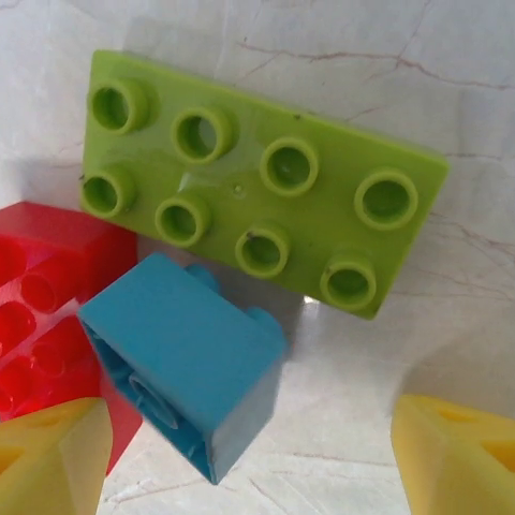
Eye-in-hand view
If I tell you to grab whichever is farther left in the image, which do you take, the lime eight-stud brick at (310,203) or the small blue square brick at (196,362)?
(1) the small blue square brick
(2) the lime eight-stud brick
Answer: 1
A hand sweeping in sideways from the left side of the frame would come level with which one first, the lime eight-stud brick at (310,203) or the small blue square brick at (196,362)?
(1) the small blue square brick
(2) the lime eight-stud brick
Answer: 1
